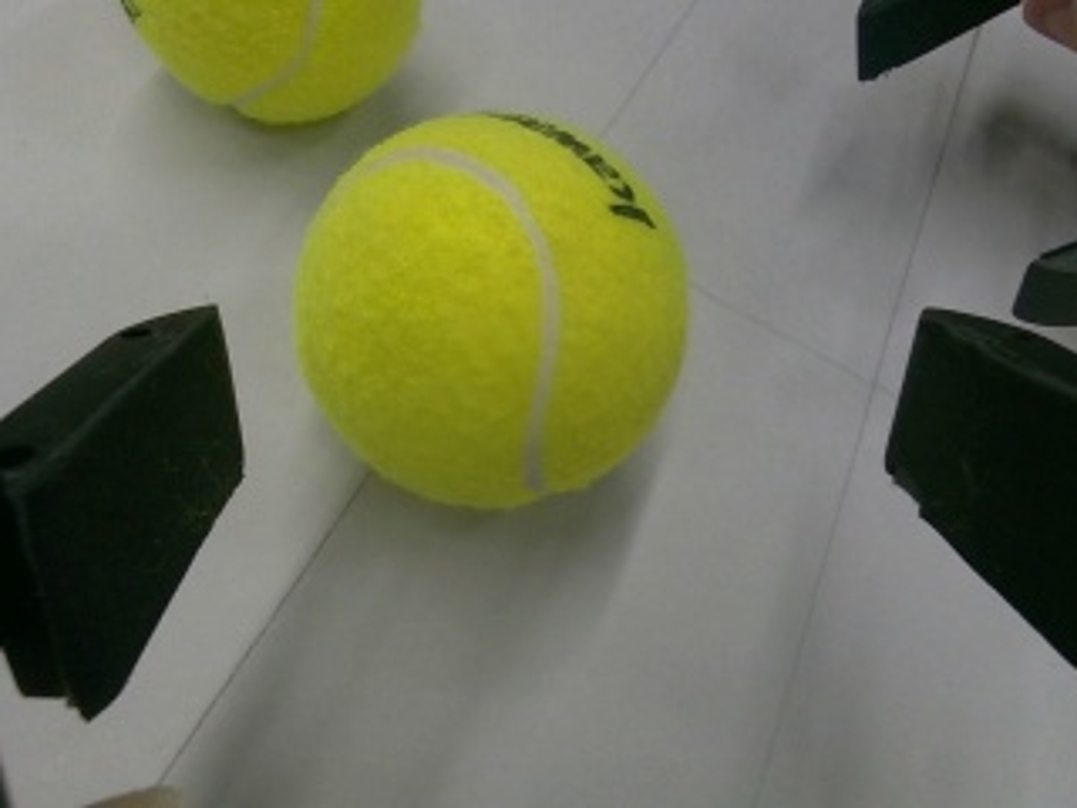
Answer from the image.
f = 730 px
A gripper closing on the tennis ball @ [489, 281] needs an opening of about 5.8 centimeters.
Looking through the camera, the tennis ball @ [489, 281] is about 9.6 centimeters away.
